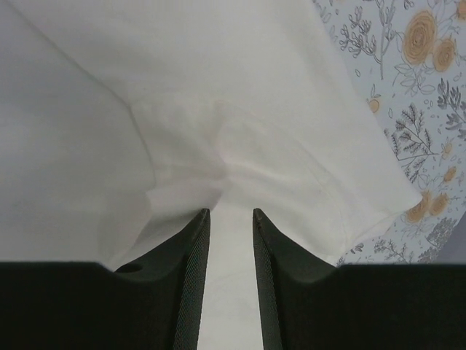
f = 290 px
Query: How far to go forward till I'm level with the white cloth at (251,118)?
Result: 64 mm.
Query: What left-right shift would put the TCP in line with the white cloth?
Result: Right: 13 mm.
